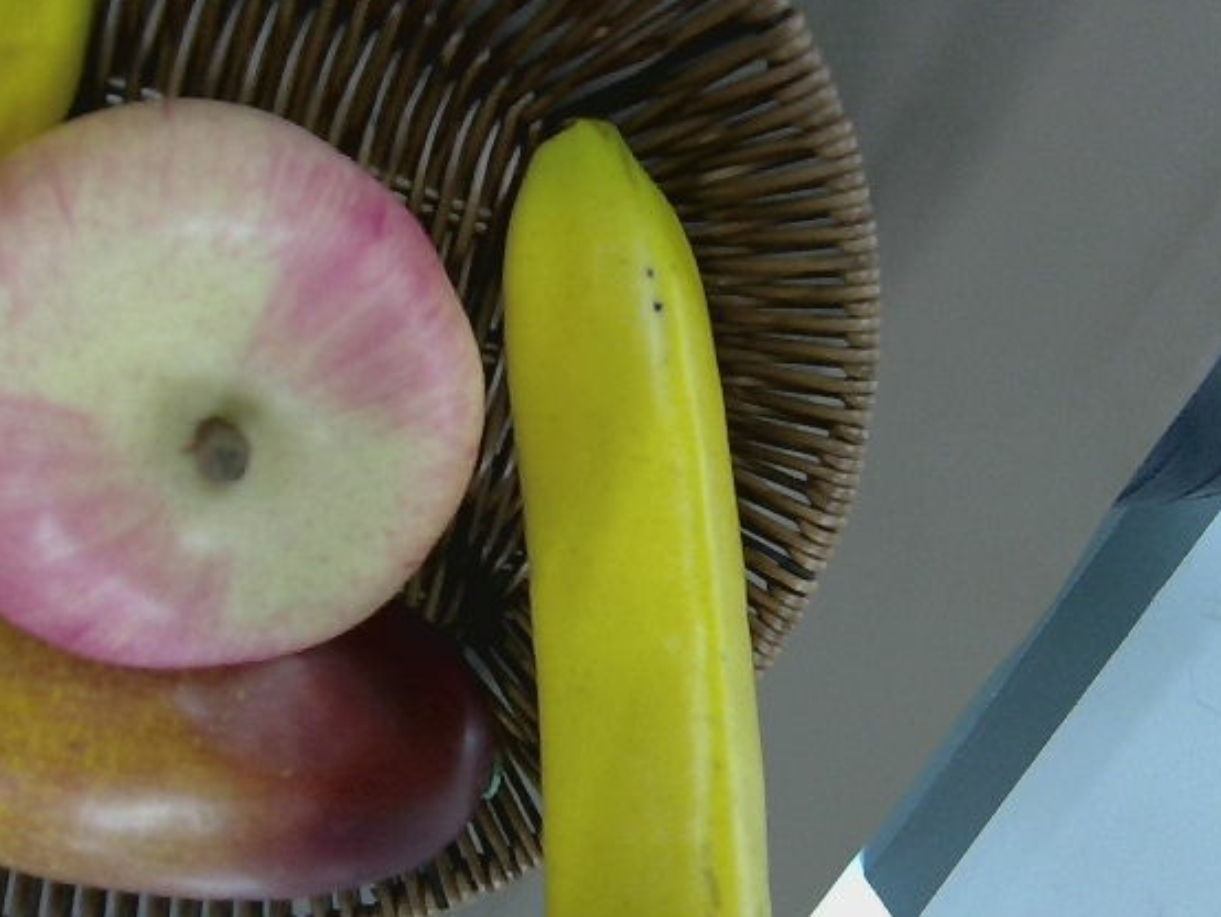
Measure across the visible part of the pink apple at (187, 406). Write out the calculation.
Actual size: about 8.0 cm
Opposite edges: (73, 121), (285, 651)
Size in pixels = sqrt((285 - 73)^2 + (651 - 121)^2) = 571 px
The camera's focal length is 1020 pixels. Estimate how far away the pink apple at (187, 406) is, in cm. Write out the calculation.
Distance = focal length * actual size / size in pixels = 1020 * 8.0 / 571 = 14.3 cm
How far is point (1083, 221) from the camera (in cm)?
23.9
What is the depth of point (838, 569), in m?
0.271
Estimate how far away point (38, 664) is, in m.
0.159
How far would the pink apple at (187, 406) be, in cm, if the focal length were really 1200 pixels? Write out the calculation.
Distance = focal length * actual size / size in pixels = 1200 * 8.0 / 571 = 16.8 cm
